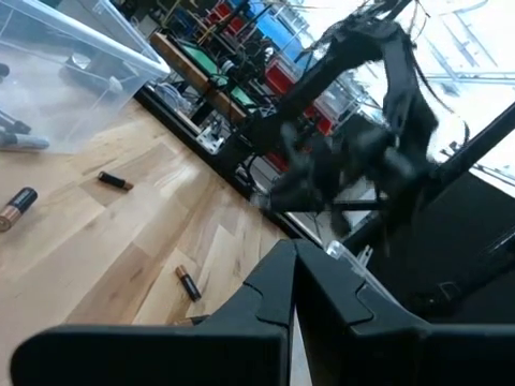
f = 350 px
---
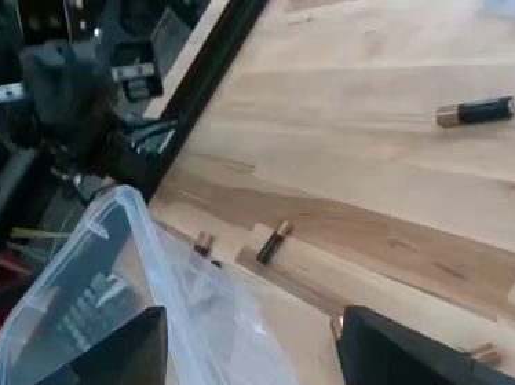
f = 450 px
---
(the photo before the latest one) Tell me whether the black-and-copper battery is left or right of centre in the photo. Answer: left
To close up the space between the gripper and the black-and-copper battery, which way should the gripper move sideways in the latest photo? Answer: right
